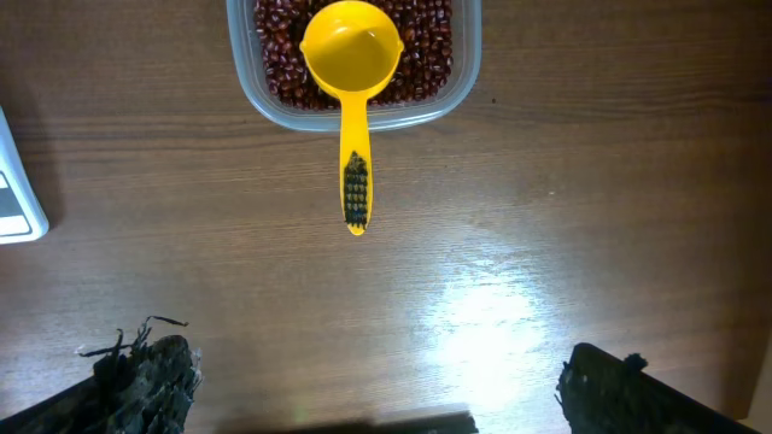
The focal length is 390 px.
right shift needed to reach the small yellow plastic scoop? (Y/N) N
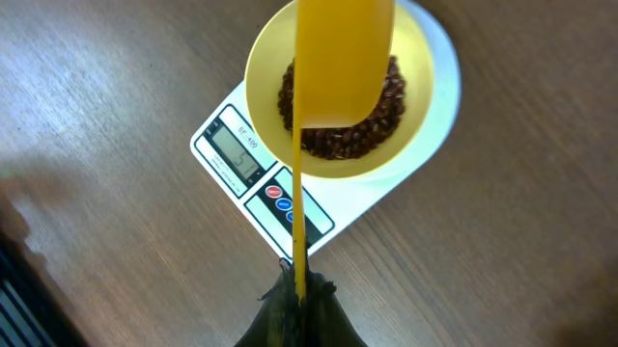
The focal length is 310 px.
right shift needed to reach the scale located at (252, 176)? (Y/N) N
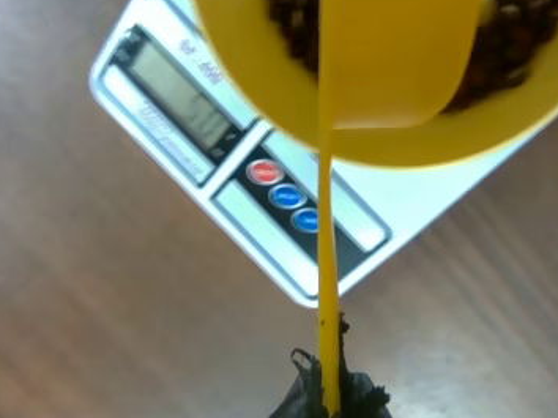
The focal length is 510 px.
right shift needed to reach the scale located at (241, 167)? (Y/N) N
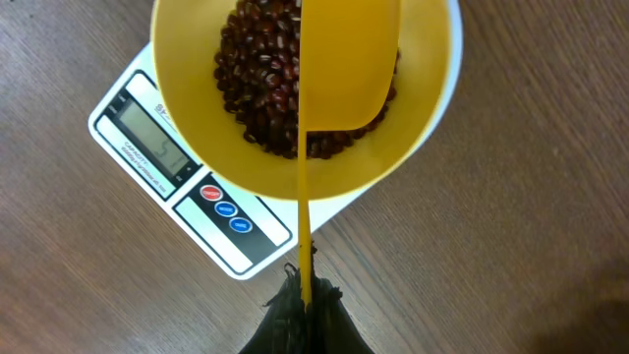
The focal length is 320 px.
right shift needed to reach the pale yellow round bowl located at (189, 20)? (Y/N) N
